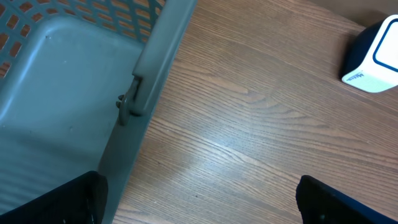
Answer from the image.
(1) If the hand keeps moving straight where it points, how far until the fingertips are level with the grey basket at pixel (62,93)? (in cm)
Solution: around 26.5 cm
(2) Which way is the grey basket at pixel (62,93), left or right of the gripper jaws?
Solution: left
